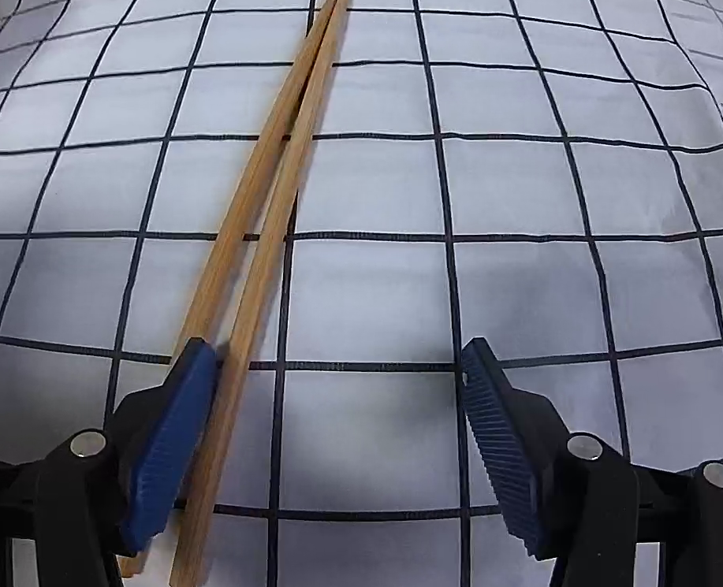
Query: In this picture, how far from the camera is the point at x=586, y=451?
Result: Depth: 0.076 metres.
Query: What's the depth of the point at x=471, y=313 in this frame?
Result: 0.133 metres.
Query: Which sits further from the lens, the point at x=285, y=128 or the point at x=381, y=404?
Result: The point at x=285, y=128, I'd say.
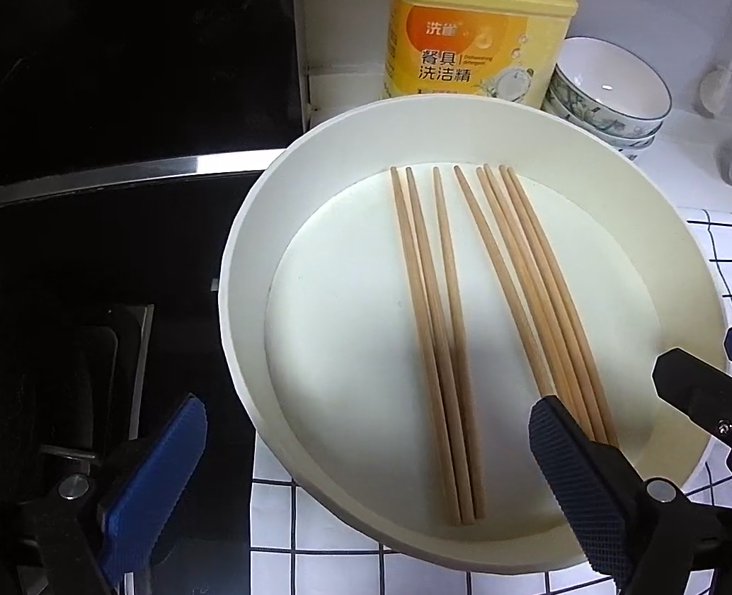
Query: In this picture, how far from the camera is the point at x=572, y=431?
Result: Depth: 0.092 metres.
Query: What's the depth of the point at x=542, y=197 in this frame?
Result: 0.306 metres.
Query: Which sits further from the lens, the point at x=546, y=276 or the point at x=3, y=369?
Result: The point at x=546, y=276, I'd say.
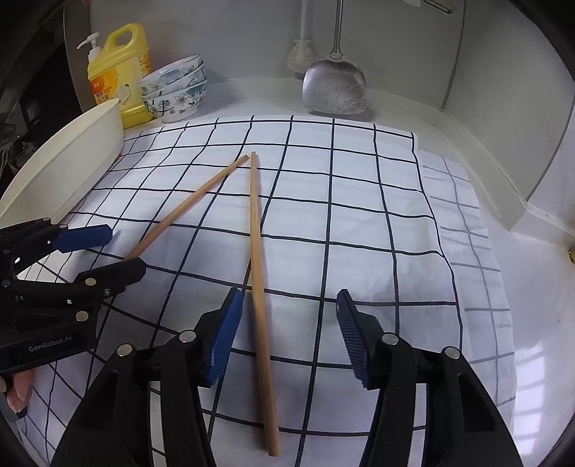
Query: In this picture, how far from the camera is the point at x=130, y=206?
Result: Depth: 0.170 metres.
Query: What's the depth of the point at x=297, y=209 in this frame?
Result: 0.165 metres.
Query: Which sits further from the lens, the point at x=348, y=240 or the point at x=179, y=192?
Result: The point at x=179, y=192, I'd say.
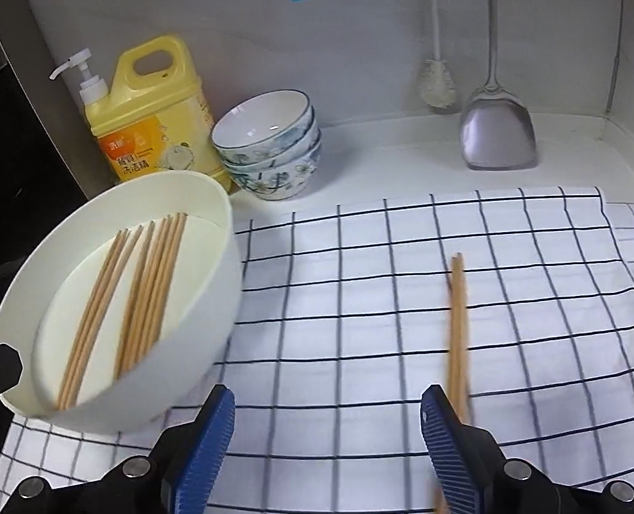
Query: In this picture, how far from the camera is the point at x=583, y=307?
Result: Depth: 0.260 metres.
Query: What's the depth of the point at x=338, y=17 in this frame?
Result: 0.376 metres.
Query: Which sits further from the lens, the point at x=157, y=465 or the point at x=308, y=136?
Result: The point at x=308, y=136, I'd say.
